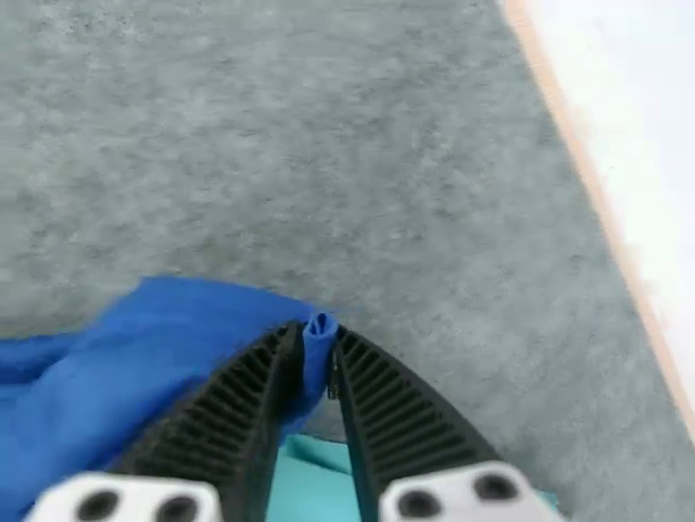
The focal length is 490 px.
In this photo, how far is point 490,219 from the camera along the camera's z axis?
0.251m

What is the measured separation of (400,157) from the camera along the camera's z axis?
23.9 cm

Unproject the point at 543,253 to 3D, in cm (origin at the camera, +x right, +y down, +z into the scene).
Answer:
(10.6, -0.1, 26.0)

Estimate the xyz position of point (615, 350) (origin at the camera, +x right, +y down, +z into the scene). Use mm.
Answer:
(148, 52, 268)

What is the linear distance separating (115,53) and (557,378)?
256 millimetres

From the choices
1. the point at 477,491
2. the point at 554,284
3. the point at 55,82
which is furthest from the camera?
the point at 554,284

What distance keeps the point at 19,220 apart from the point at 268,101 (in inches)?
4.34

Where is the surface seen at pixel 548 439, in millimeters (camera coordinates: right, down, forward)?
(104, 93, 250)

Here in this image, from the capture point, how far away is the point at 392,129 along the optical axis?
0.785 feet

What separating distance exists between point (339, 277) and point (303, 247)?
2.1 centimetres

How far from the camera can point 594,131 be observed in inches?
11.06

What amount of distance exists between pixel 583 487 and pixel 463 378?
90 mm

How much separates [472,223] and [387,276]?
2.15 inches

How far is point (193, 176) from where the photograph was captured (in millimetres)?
207

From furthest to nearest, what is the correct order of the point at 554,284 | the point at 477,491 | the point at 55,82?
the point at 554,284 → the point at 55,82 → the point at 477,491

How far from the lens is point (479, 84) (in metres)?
0.257

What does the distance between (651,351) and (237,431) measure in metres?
0.267

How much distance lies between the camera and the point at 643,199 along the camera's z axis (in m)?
0.275

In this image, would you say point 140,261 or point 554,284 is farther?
point 554,284

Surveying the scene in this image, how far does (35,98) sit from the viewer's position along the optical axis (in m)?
0.193

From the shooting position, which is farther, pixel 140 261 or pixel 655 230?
pixel 655 230

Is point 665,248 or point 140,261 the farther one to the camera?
point 665,248

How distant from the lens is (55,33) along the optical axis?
19.8cm
